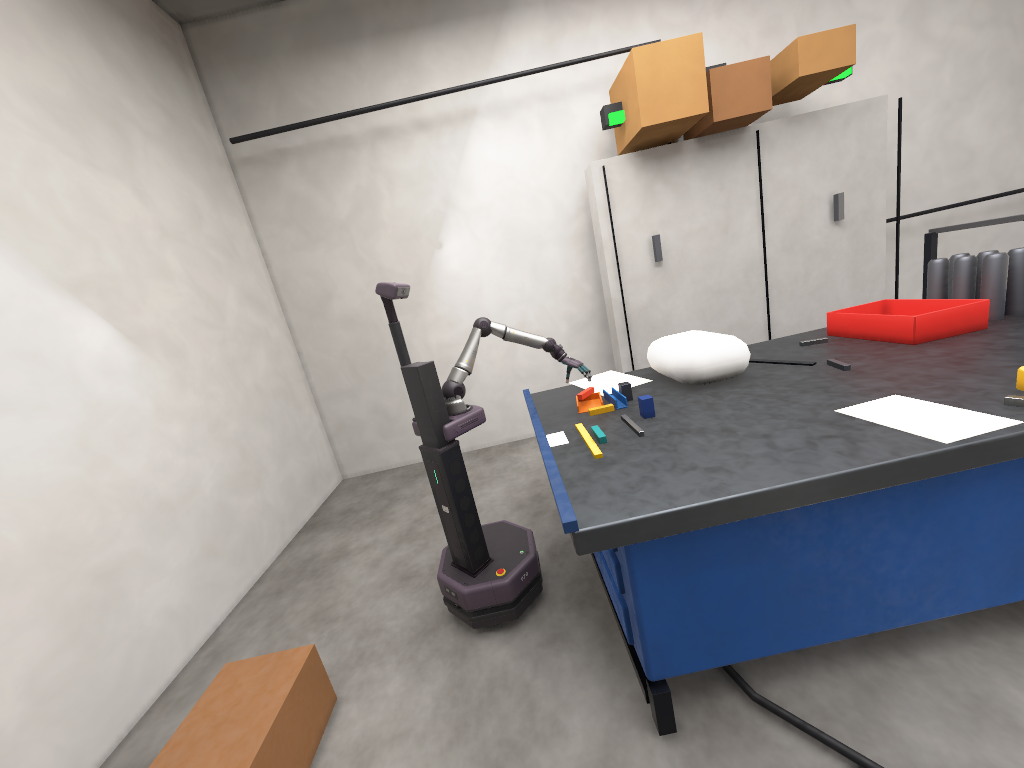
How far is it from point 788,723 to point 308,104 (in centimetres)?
485.1

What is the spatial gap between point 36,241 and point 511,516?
289.2cm

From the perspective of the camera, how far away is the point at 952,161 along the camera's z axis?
3.56 metres

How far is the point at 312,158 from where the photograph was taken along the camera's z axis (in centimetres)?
332.2

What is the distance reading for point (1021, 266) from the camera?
1.80 meters

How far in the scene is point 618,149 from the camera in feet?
10.47

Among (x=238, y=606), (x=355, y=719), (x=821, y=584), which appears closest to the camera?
(x=821, y=584)

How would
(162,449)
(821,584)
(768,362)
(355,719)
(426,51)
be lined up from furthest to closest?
(426,51)
(162,449)
(768,362)
(355,719)
(821,584)

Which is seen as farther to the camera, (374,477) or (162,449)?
(374,477)

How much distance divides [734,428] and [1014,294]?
1.84m

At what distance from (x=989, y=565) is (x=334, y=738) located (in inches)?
93.03

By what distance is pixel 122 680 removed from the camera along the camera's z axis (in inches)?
66.67

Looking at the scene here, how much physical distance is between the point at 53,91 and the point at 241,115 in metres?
1.48

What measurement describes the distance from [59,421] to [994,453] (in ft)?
11.15

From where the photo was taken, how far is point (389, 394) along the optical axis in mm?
3830

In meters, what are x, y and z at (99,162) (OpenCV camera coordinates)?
(-2.360, -1.267, 2.128)

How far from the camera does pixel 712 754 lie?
1.16 meters

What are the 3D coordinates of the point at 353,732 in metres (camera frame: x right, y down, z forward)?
(-0.622, 1.368, 1.461)

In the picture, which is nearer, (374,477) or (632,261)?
(632,261)

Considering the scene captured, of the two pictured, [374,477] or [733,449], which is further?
[374,477]

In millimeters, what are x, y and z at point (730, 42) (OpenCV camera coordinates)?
(1916, -2994, 3262)

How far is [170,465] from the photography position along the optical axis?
214.4 centimetres

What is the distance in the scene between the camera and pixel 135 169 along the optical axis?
2350 mm
